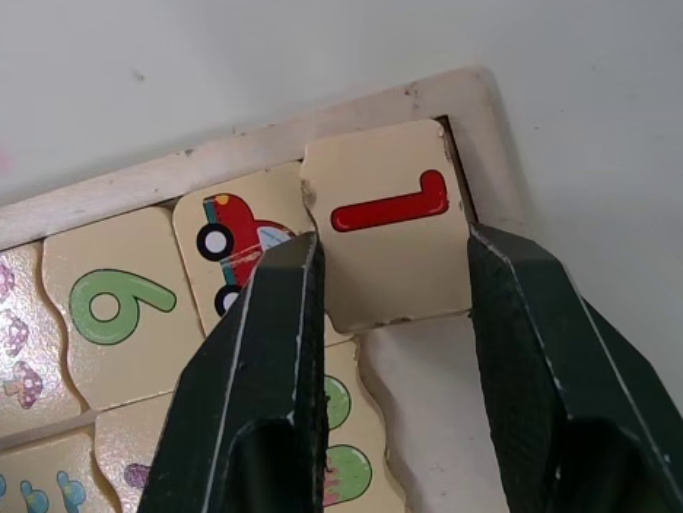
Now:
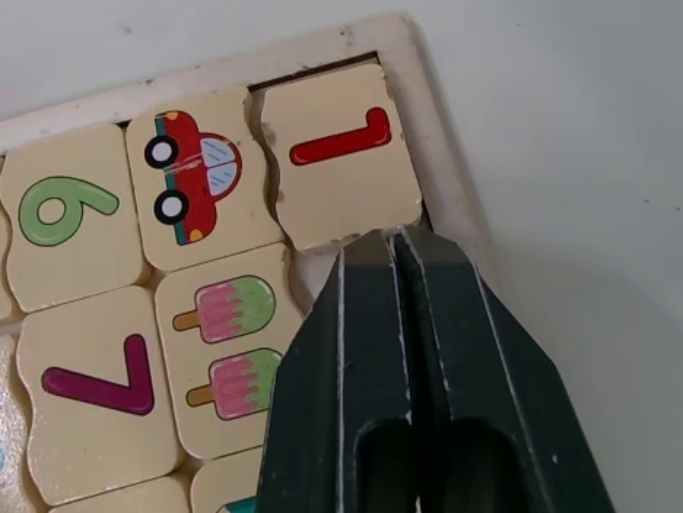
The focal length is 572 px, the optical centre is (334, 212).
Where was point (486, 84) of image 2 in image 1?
[568, 154]
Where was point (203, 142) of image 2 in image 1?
[260, 231]
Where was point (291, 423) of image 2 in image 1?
on the gripper
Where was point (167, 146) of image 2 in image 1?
[220, 236]
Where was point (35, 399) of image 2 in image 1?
[122, 493]
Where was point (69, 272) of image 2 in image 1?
[134, 371]
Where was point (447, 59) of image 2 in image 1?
[526, 124]
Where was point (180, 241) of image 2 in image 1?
hidden
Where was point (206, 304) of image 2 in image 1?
hidden
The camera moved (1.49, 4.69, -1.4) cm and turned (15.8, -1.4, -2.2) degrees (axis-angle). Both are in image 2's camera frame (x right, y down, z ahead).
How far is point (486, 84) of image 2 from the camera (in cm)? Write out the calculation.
In image 1: (568, 154)
Lens distortion: small
Without the rotation = (568, 154) rotated by (-15.8, 1.4, 2.2) degrees = (587, 323)
Shift in y = 323 - 84 = 239 px
Pixels from centre = 323 - 212 = 111 px
Depth = (focal length * move down - pixels from centre * move ahead) / shift = (572 * 4.69 - 111 * (-1.4)) / 239 = (2682.68 - (-155.4)) / 239 = 2838.08 / 239 = 11.9 cm
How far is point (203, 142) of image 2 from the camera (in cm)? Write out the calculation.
In image 1: (260, 231)
Lens distortion: small
Without the rotation = (260, 231) rotated by (-15.8, 1.4, 2.2) degrees = (267, 391)
Shift in y = 391 - 142 = 249 px
Pixels from centre = 391 - 212 = 179 px
Depth = (focal length * move down - pixels from centre * move ahead) / shift = (572 * 4.69 - 179 * (-1.4)) / 249 = (2682.68 - (-250.6)) / 249 = 2933.28 / 249 = 11.8 cm
